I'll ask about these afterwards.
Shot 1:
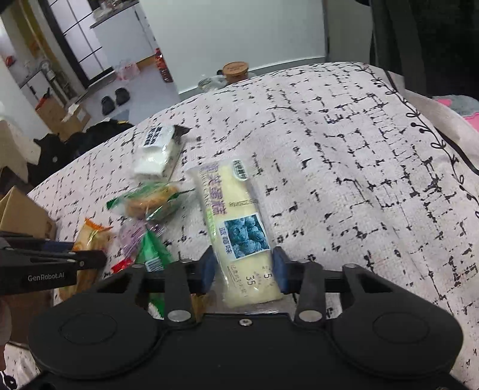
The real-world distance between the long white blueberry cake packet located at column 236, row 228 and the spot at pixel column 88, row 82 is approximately 339.1cm.
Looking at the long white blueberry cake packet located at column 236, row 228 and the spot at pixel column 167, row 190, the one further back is the spot at pixel column 167, row 190.
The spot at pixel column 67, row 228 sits 24.6cm from the camera.
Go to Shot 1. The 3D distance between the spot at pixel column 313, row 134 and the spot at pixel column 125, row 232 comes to 19.7cm.
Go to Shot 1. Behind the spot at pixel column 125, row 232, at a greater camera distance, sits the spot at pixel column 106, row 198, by 6.5cm.
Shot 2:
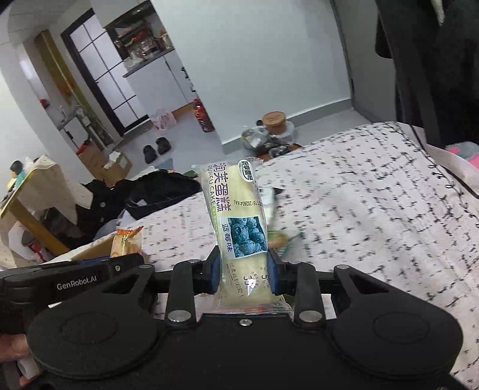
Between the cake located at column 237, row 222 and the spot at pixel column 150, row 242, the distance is 34.2cm.
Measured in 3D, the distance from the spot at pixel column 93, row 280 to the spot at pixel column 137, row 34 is 298.7cm.
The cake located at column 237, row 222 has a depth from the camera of 13.9cm.
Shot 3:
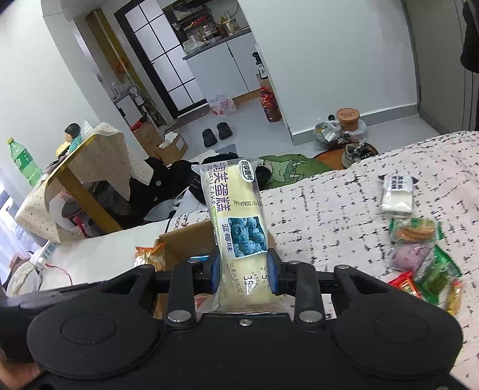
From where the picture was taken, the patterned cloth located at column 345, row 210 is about 33.6cm away.
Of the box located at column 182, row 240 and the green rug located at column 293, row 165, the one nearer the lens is the box.
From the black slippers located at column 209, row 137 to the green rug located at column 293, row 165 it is 88.8cm.
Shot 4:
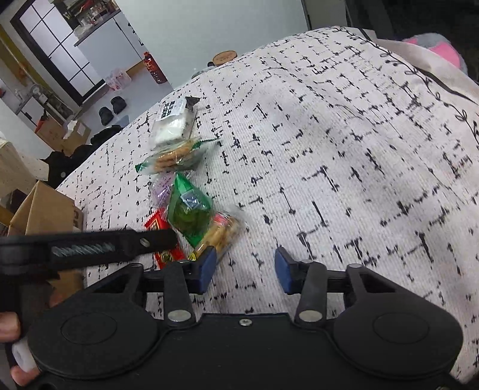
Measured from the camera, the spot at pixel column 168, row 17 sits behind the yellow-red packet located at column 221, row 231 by 67.3cm.
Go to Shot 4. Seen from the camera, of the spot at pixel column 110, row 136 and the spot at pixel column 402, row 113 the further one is the spot at pixel column 110, row 136.
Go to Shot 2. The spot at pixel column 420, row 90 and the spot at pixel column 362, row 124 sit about 107.4cm from each other.
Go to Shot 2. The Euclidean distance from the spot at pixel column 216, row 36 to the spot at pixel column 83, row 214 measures 128.5cm.
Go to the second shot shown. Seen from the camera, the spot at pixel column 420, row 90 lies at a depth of 23.8cm.
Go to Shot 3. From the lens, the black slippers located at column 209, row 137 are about 182.3cm away.
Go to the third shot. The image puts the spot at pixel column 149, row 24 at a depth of 207.4cm.
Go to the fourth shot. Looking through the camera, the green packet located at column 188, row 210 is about 17.3cm away.
